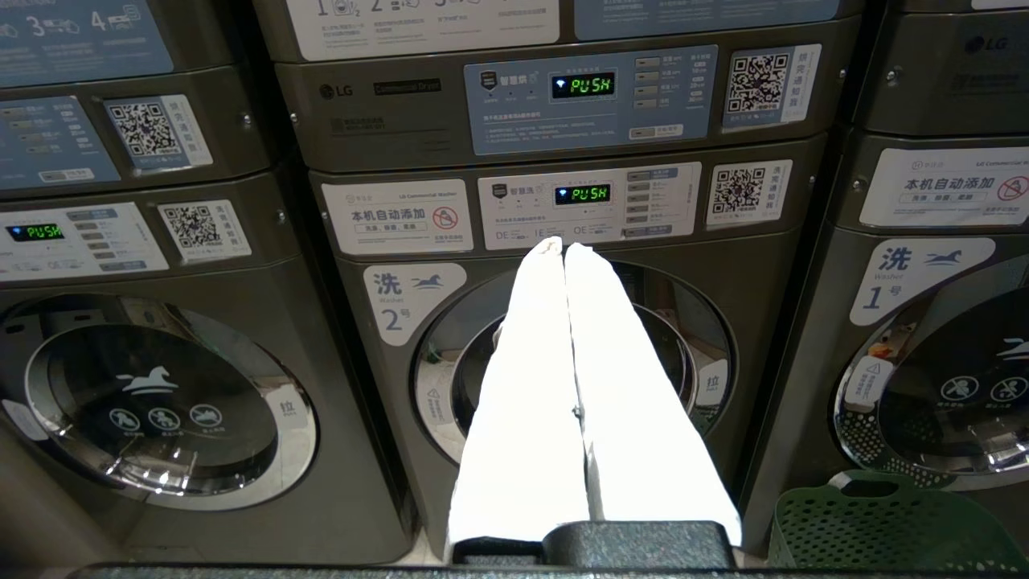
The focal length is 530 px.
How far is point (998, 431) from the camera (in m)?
0.91
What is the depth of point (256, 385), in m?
0.90
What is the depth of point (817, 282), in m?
0.79
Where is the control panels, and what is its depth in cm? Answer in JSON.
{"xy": [591, 105], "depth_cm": 61.2}
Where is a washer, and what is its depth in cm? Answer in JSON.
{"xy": [667, 281], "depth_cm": 77.1}
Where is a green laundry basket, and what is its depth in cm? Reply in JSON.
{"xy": [883, 530], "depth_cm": 104.9}
